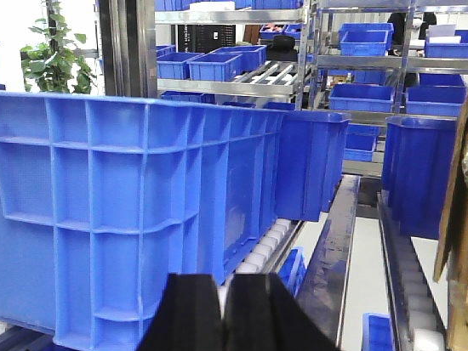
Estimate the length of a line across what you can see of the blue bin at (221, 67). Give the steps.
Real size ≈ 36.0 cm
Edge pixels: (190, 67), (241, 67)
Size in pixels = 241 - 190 = 51 px
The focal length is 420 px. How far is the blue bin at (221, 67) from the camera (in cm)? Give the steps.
Depth = focal length * real size / size in pixels = 420 * 36.0 / 51 = 296.5 cm
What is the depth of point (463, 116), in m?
0.309
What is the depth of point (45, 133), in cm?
26.2
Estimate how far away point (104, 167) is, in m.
0.253
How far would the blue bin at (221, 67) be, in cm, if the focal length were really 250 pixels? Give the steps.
Depth = focal length * real size / size in pixels = 250 * 36.0 / 51 = 176.5 cm
